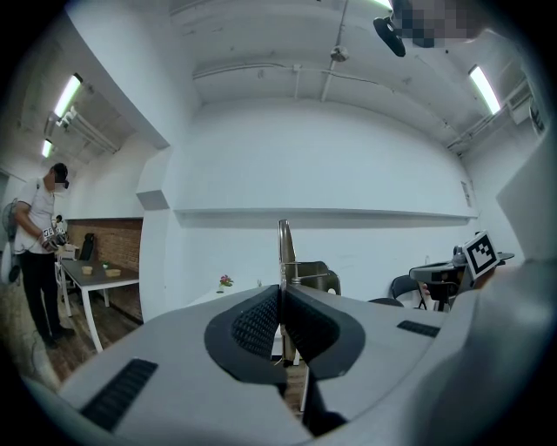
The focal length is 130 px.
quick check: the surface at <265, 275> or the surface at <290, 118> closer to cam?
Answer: That would be the surface at <265, 275>.
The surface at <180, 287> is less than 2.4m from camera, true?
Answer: yes
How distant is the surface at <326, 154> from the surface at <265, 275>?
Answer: Estimated: 1.39m.
